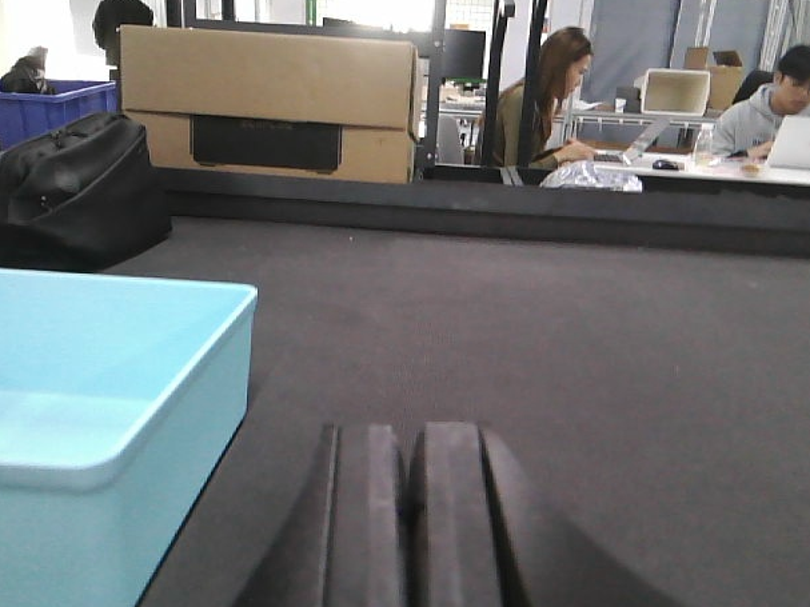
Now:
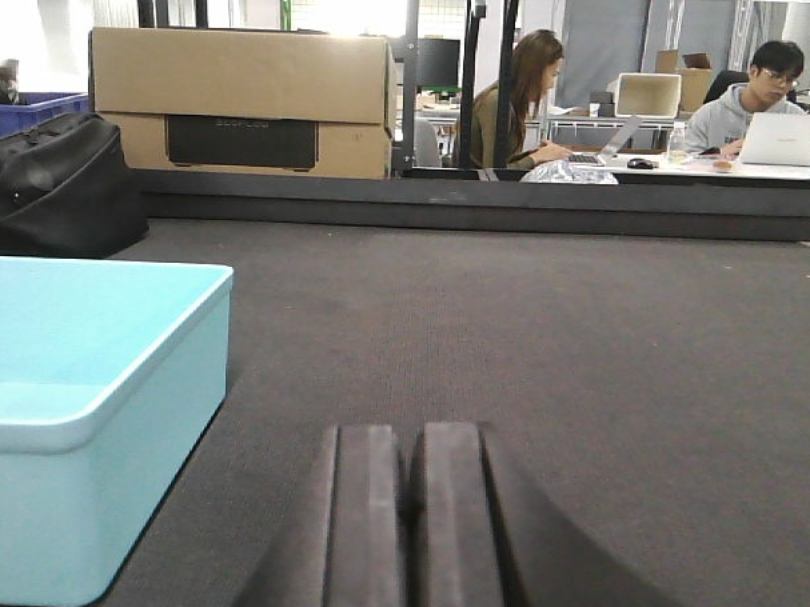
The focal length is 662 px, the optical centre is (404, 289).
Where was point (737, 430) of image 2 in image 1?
[759, 465]
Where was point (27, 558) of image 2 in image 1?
[52, 588]
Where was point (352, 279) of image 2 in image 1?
[373, 288]
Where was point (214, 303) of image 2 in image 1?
[238, 325]
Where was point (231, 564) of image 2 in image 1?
hidden
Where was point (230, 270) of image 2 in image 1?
[254, 290]
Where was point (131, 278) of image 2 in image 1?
[156, 294]
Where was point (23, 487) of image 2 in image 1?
[50, 522]
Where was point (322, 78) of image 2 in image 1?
[347, 80]
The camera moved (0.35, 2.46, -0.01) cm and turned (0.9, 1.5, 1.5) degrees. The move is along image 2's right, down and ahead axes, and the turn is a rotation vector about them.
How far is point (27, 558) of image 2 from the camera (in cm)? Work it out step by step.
Match in image 1: (52, 588)
Lens distortion: small
Corrected for the turn = (52, 588) rotated by (-0.9, -1.5, -1.5) degrees = (35, 615)
Disparity in y = 615 - 558 = 57 px
Pixels from centre = 615 - 289 = 326 px
Depth = (focal length * move down - pixels from centre * move ahead) / disparity = (662 * 2.46 - 326 * (-0.01)) / 57 = (1628.52 - (-3.26)) / 57 = 1631.78 / 57 = 28.6 cm
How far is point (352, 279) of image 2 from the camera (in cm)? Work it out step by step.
Match in image 1: (373, 288)
Lens distortion: small
Corrected for the turn = (373, 288) rotated by (-0.9, -1.5, -1.5) degrees = (356, 299)
Disparity in y = 299 - 279 = 20 px
Pixels from centre = 299 - 289 = 10 px
Depth = (focal length * move down - pixels from centre * move ahead) / disparity = (662 * 2.46 - 10 * (-0.01)) / 20 = (1628.52 - (-0.1)) / 20 = 1628.62 / 20 = 81.4 cm
